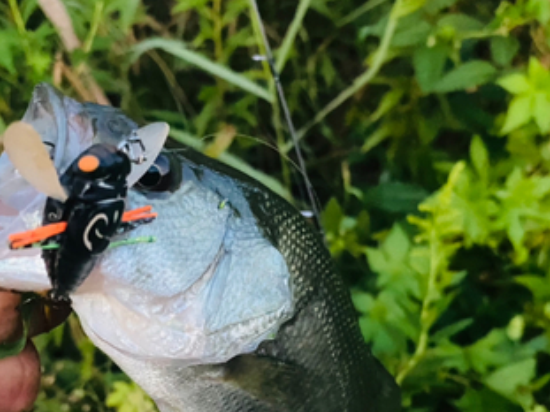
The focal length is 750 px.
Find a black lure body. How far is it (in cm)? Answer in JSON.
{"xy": [87, 216], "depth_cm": 14.0}
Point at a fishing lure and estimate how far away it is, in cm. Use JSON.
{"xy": [82, 200], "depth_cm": 13.8}
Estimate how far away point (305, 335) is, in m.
0.205
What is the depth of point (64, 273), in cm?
14.5
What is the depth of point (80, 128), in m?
0.143
